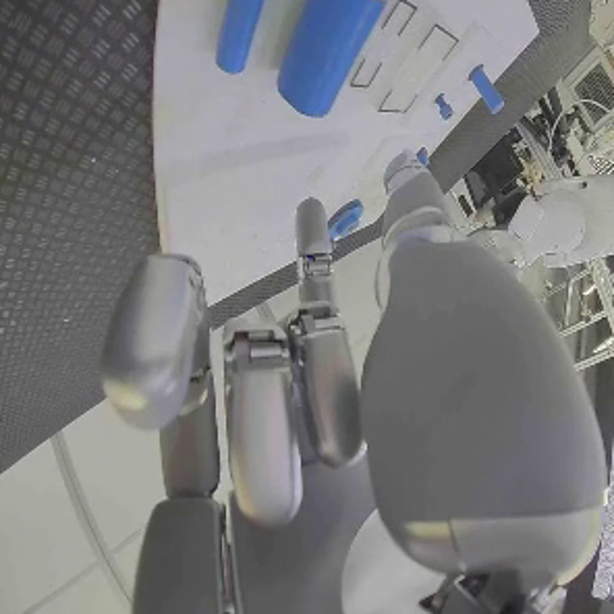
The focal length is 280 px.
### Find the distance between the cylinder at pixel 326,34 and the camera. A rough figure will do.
Around 0.10 m.

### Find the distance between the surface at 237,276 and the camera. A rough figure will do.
Around 0.35 m.

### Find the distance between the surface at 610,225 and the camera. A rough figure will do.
Around 0.25 m.

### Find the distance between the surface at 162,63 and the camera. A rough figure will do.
Around 0.10 m.

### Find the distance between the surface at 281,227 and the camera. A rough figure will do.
Around 0.31 m.

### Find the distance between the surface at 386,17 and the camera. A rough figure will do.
Around 0.12 m.

